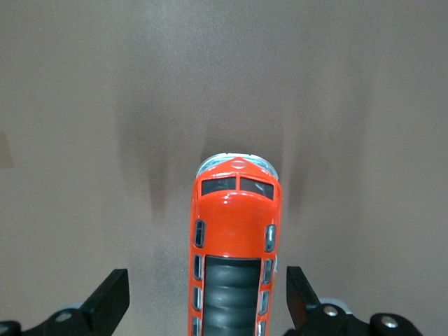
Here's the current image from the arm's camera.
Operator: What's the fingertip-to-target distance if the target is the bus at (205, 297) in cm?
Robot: 3.2 cm.
